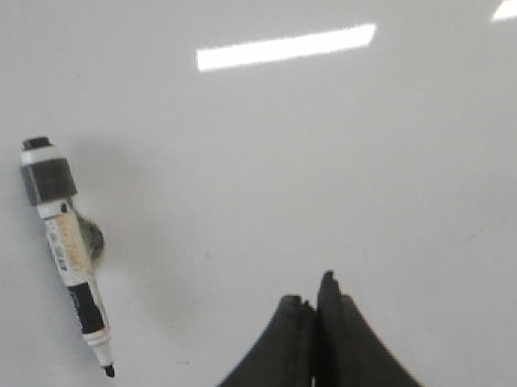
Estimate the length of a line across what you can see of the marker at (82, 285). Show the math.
Physical size ≈ 14.0 cm
Opposite edges: (34, 138), (113, 376)
Apparent size = √((113 - 34)² + (376 - 138)²) = 251 px
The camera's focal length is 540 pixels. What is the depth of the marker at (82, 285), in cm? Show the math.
Distance = focal length × physical size / apparent size = 540 × 14.0 / 251 = 30.1 cm
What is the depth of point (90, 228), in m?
0.31
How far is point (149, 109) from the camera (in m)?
0.32
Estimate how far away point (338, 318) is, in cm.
10.6
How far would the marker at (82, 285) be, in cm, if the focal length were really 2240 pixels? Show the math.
Distance = focal length × physical size / apparent size = 2240 × 14.0 / 251 = 124.9 cm
